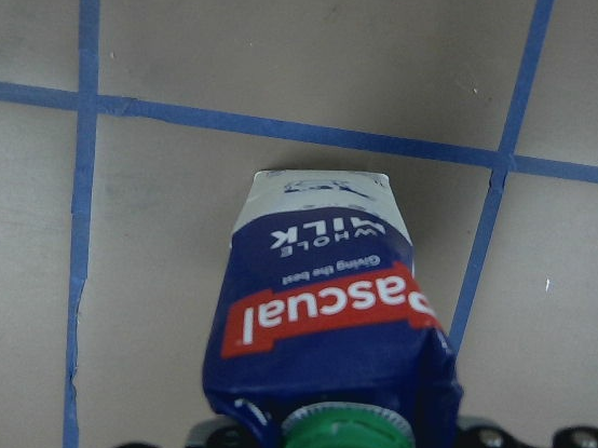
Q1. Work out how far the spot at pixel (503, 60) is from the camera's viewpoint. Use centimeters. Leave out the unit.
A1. 27.7

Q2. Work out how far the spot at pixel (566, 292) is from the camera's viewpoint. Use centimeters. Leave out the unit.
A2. 32.8

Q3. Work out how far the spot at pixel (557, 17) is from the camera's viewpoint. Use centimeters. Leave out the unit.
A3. 27.2

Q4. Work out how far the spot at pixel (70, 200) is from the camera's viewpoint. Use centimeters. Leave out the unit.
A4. 27.7

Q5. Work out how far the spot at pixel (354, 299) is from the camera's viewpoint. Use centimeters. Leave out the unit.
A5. 13.2

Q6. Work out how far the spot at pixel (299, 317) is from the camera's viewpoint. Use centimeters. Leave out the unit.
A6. 12.9

